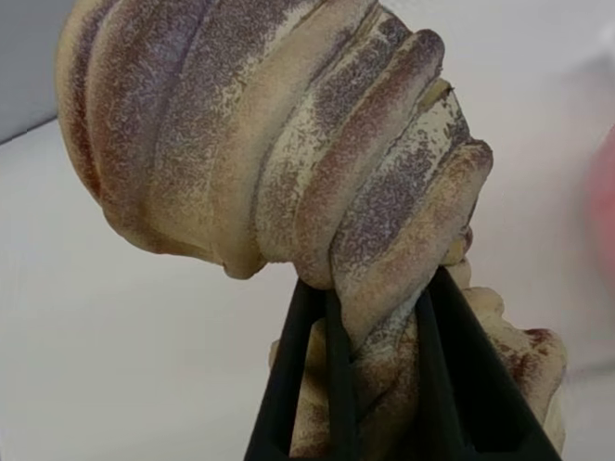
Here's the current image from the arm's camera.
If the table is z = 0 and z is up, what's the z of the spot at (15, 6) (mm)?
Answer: 89 mm
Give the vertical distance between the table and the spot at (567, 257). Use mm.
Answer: 0 mm
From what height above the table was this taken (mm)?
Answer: 302 mm
